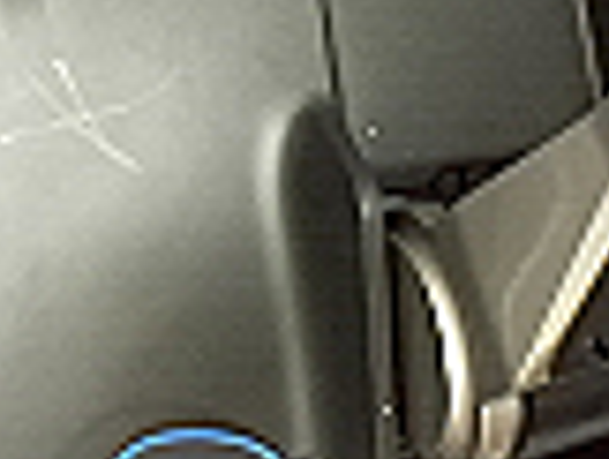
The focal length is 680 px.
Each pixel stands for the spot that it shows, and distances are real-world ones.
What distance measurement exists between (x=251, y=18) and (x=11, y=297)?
15.9 cm

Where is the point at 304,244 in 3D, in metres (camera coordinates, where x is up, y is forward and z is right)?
(-0.007, 0.316, 0.001)

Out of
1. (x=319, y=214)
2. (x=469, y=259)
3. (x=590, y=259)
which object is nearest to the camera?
(x=590, y=259)

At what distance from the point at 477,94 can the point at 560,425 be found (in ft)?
0.642

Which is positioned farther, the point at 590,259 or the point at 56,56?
the point at 56,56

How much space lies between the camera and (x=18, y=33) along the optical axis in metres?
0.293

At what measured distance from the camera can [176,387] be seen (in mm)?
310

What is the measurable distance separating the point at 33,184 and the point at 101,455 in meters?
0.118

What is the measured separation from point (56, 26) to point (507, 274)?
8.29 inches

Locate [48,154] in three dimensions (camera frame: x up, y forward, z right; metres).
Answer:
(0.031, 0.296, -0.104)

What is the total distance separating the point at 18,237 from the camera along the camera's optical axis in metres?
0.293

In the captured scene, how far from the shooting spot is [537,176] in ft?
0.734

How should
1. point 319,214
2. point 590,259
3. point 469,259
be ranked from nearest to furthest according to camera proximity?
point 590,259 < point 469,259 < point 319,214

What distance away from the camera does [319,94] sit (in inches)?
12.78

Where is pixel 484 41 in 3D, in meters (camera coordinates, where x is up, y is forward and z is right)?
(0.110, 0.385, 0.106)

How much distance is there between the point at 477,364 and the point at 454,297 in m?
0.028

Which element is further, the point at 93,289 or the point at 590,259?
the point at 93,289

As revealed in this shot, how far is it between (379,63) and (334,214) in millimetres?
110

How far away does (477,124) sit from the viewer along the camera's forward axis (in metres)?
0.381

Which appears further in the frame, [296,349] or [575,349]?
[296,349]

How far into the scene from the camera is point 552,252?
219mm

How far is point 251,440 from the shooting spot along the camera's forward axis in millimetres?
319

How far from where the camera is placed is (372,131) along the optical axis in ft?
1.194
